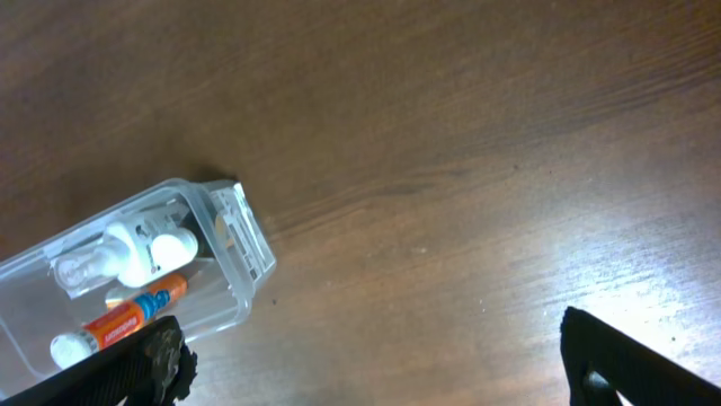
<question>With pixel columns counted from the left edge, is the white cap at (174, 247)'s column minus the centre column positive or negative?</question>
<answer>negative</answer>
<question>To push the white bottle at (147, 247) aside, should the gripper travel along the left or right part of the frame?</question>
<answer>left</answer>
